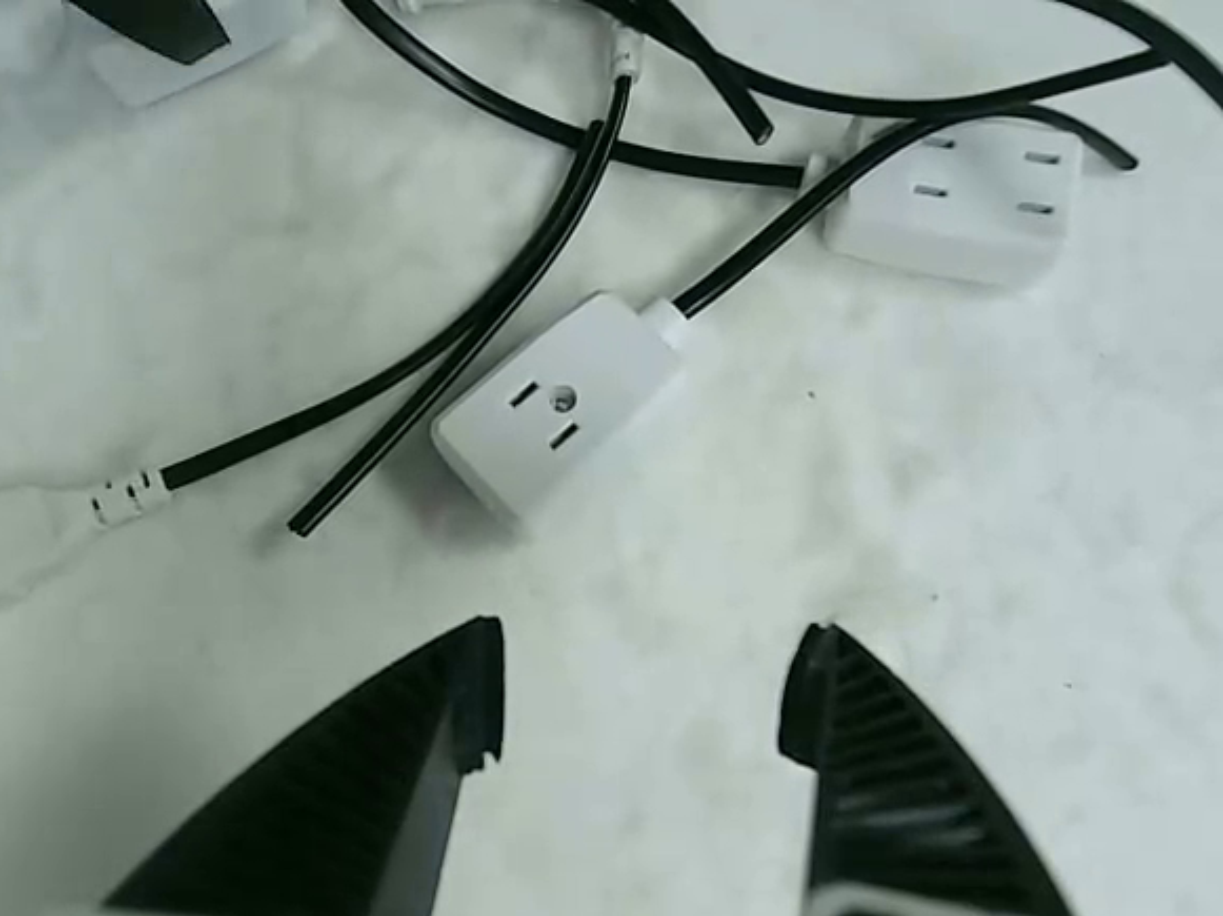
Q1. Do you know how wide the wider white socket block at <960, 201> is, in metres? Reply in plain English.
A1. To grasp the wider white socket block at <960, 201>, the gripper must open about 0.042 m.

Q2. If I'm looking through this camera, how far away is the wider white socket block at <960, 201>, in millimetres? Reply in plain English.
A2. In camera coordinates, the wider white socket block at <960, 201> has a depth of 199 mm.

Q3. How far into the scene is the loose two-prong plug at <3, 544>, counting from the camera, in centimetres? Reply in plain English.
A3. The z-distance from the camera to the loose two-prong plug at <3, 544> is 19.5 cm.

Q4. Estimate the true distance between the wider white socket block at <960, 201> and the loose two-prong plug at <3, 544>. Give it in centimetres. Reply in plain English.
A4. A string stretched from the wider white socket block at <960, 201> to the loose two-prong plug at <3, 544> would measure 21.0 cm.

